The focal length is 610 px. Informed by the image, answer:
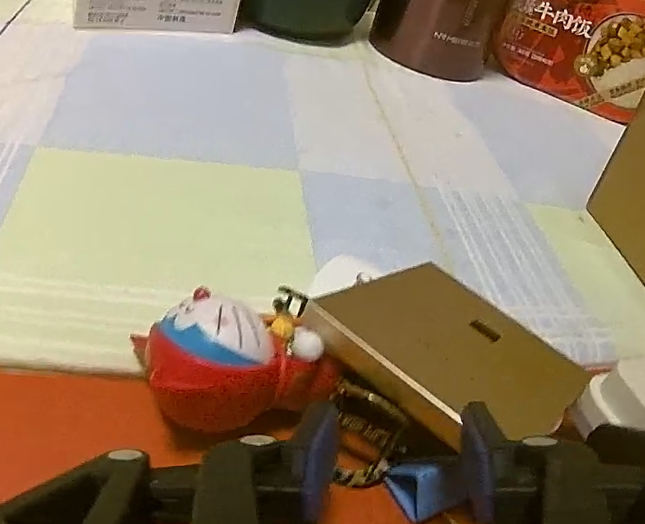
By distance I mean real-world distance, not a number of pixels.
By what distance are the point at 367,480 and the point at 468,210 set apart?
0.646ft

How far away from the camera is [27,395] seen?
0.193m

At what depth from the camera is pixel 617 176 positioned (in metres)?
0.359

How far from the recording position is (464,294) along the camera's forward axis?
0.232 m

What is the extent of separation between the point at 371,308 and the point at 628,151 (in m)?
0.242

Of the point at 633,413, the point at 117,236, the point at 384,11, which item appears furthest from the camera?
the point at 384,11

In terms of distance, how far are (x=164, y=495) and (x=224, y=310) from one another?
0.317 feet

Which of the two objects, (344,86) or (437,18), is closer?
(344,86)

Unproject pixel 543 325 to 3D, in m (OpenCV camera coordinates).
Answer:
(0.107, 0.031, 0.283)

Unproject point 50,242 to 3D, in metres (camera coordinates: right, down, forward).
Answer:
(-0.120, -0.008, 0.249)

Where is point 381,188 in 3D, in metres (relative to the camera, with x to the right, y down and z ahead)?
(0.033, -0.042, 0.345)

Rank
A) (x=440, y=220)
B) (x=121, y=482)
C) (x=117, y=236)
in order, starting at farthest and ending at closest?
(x=440, y=220) → (x=117, y=236) → (x=121, y=482)

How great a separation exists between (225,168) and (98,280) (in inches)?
4.27

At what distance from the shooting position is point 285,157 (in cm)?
34.4

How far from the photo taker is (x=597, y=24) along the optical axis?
0.517 m

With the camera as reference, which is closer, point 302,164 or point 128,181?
point 128,181

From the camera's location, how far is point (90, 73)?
1.204 feet

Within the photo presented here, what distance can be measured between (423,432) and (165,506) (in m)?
0.108

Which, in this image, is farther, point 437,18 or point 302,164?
point 437,18

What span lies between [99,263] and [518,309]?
197 mm

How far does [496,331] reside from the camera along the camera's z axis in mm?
220

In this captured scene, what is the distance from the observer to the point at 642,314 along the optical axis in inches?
12.30

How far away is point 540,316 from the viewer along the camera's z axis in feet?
0.947
